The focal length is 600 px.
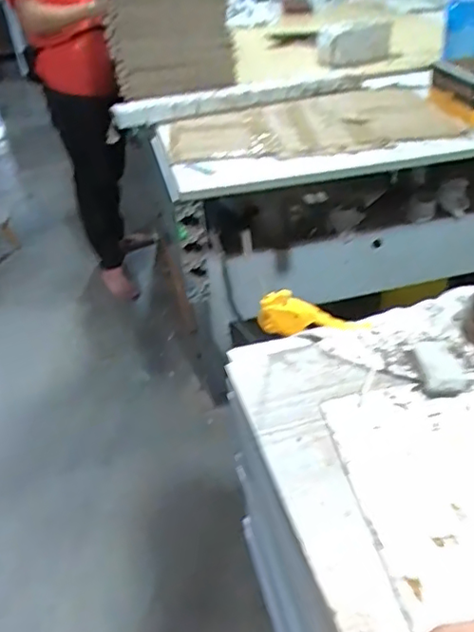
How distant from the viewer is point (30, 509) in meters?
1.89

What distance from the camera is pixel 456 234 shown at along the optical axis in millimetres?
1709

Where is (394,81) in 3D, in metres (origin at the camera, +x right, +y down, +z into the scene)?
(0.417, -0.621, 1.549)

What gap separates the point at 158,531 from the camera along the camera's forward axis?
1.64m

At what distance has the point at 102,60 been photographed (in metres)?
2.10

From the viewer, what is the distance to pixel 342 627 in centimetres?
42.6

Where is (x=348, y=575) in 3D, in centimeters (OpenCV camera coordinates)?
(8.3, 19.3, 45.3)

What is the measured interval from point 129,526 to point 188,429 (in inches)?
12.77

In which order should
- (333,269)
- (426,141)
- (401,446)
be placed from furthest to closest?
(333,269), (426,141), (401,446)

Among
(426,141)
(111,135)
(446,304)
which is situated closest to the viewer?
(446,304)

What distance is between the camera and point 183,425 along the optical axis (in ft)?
6.21

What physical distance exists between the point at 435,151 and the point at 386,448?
34.03 inches

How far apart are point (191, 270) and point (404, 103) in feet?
2.22

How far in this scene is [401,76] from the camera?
5.066 ft

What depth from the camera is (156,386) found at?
2.08 m

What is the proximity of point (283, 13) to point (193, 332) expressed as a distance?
139.1cm

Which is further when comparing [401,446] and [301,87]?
[301,87]

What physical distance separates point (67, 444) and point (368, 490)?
1.66m

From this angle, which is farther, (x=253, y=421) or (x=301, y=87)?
(x=301, y=87)

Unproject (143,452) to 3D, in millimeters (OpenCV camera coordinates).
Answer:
(-290, 424, 1891)

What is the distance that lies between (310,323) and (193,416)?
125.2 centimetres

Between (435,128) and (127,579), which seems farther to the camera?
(127,579)

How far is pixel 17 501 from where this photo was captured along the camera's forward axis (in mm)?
1924
